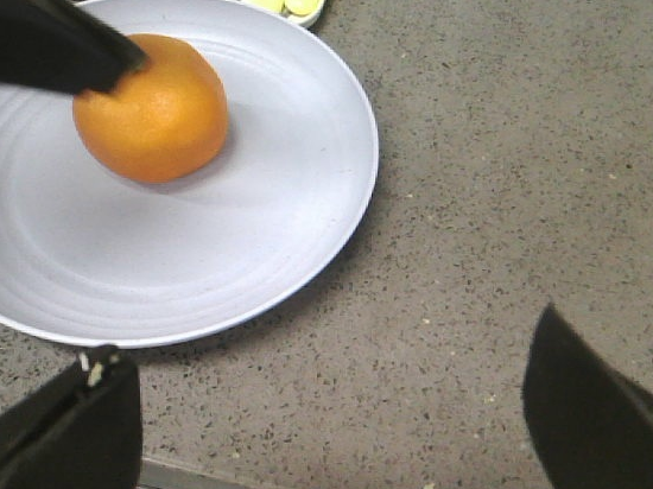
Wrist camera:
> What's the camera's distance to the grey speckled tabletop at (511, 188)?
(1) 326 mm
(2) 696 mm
(1)
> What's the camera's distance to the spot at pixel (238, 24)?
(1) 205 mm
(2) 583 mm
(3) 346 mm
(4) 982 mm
(3)
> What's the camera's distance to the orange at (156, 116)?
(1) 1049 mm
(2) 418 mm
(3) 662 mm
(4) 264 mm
(4)
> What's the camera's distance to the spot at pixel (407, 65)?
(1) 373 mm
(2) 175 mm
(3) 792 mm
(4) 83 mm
(1)
